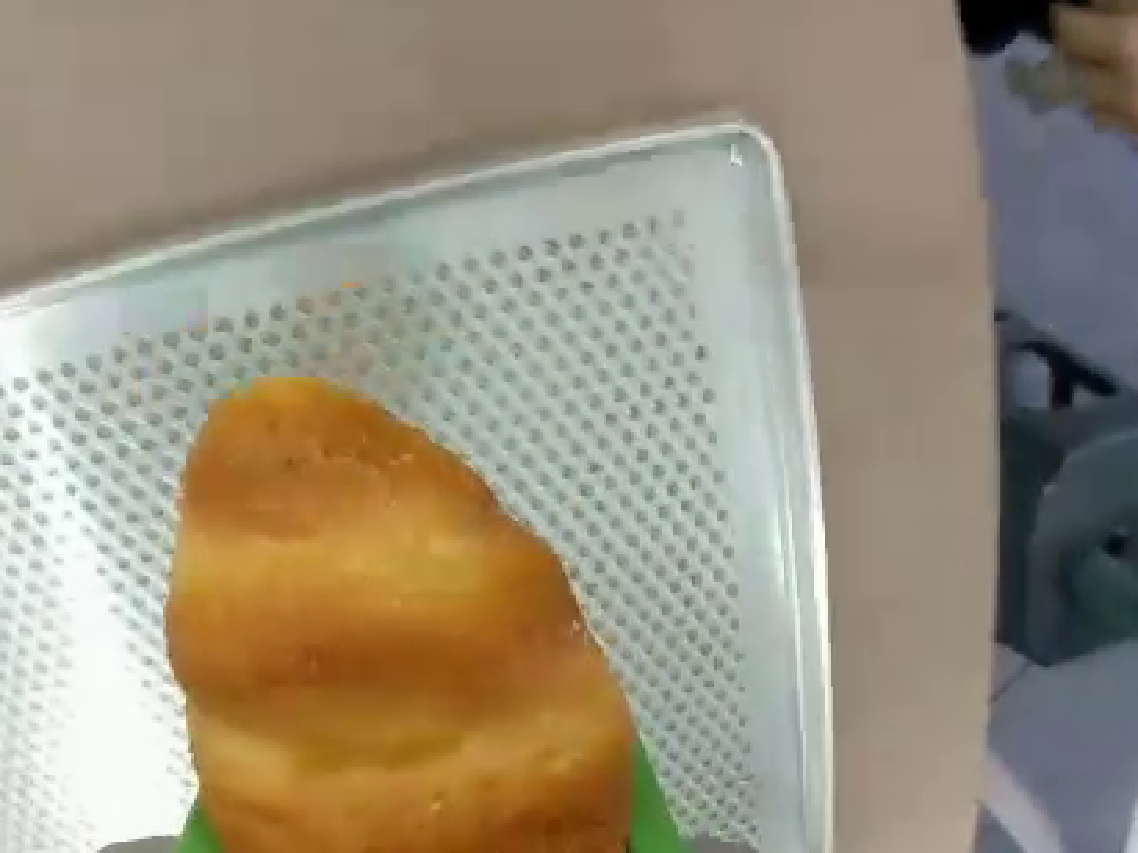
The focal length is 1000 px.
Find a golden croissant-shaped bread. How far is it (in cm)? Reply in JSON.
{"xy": [413, 726], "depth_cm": 9.8}
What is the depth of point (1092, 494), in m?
0.878
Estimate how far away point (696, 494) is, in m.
0.320
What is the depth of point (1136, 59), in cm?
33.7
